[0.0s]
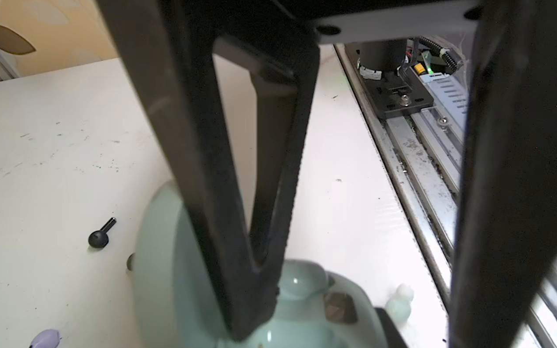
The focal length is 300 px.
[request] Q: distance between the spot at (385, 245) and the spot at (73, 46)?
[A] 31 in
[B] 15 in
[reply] [A]
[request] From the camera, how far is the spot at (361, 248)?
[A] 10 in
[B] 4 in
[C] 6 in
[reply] [A]
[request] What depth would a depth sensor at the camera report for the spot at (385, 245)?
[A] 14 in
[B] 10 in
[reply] [B]
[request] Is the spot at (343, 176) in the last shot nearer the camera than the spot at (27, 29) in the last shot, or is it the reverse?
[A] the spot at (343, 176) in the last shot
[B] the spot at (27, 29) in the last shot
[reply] [A]
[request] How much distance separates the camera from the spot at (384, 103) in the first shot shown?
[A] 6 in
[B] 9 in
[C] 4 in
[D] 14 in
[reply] [D]
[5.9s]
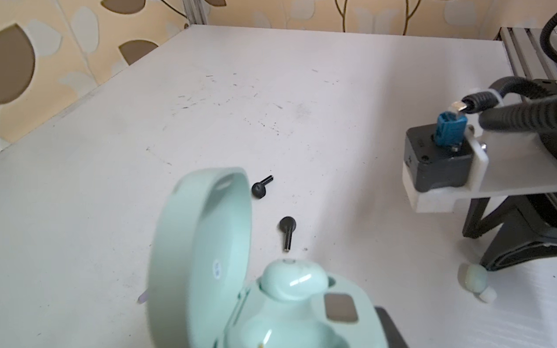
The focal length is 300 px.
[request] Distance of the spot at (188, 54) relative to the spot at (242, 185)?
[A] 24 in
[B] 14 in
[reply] [A]
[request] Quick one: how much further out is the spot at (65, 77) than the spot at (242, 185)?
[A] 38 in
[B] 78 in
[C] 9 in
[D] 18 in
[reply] [D]
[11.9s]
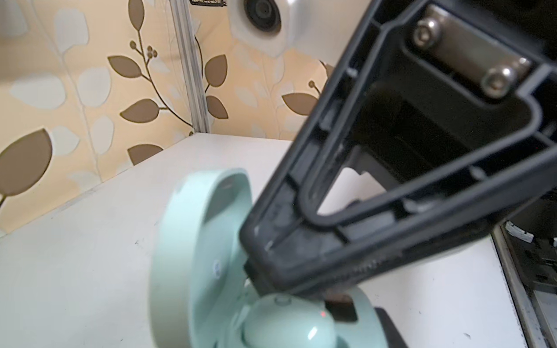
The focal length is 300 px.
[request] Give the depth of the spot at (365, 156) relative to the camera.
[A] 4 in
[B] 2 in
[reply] [A]
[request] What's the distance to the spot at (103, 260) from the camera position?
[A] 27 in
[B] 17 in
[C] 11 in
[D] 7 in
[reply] [B]
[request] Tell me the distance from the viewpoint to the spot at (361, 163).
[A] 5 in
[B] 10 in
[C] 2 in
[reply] [A]
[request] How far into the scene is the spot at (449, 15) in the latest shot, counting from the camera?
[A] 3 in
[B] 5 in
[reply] [A]
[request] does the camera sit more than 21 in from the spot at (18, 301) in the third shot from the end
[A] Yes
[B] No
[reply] [B]
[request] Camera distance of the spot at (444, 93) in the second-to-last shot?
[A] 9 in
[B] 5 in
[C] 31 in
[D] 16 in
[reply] [D]
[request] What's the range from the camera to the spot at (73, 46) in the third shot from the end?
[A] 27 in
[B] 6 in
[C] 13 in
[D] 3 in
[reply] [A]
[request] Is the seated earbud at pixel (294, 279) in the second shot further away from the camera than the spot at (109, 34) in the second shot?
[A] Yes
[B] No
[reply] [B]
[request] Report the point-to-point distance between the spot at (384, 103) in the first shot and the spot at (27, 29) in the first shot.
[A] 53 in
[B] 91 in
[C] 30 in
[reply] [C]
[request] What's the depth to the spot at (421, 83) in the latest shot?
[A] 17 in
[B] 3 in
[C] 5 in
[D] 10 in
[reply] [B]
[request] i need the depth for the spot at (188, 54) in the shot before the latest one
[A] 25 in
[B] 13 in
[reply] [A]
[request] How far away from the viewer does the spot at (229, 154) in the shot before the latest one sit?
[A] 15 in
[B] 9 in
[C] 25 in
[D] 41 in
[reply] [A]
